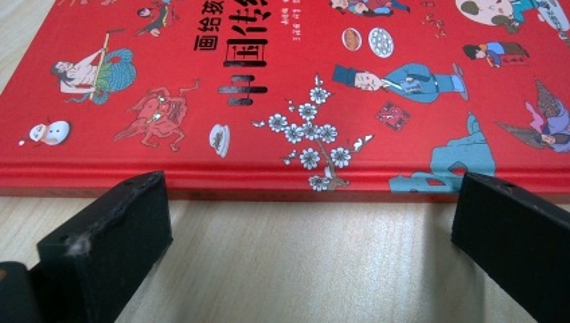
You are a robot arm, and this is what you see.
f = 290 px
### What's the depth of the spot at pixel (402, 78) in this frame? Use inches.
4.2

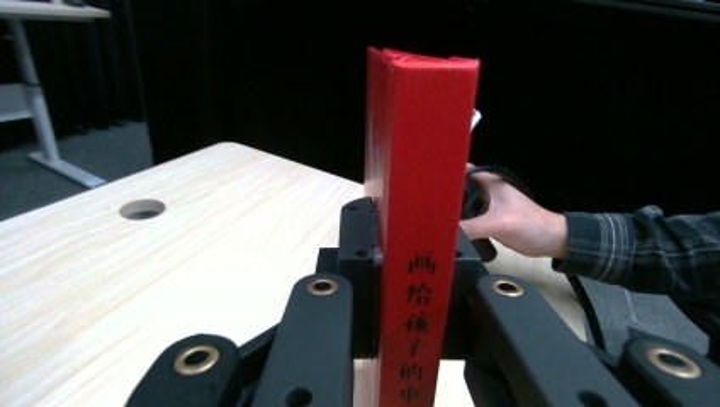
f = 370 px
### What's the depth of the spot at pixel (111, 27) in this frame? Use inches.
85.4

